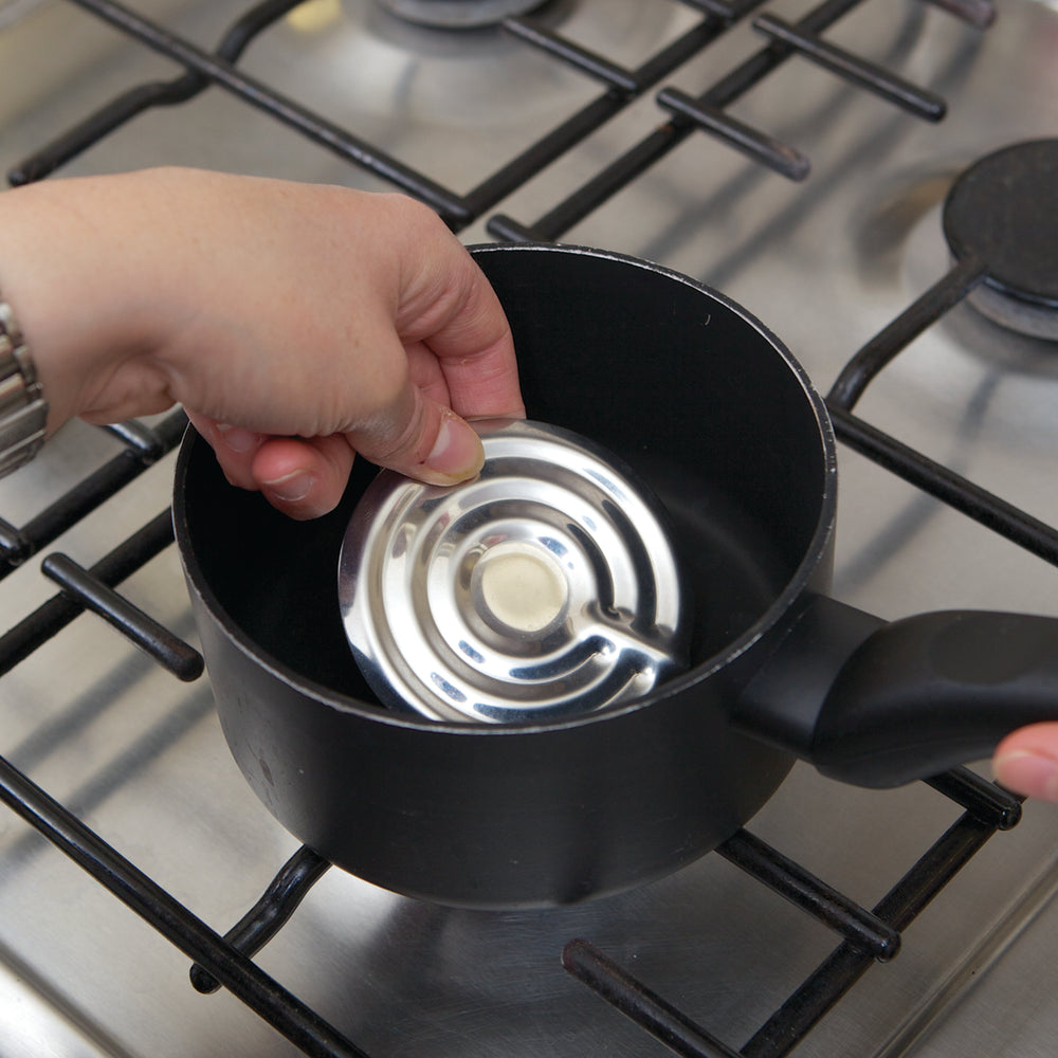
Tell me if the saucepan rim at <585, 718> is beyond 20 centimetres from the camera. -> yes
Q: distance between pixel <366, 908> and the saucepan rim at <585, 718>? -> 13.9 centimetres
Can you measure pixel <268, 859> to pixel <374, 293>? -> 16.6 centimetres
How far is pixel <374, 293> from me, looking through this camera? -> 59.6 centimetres
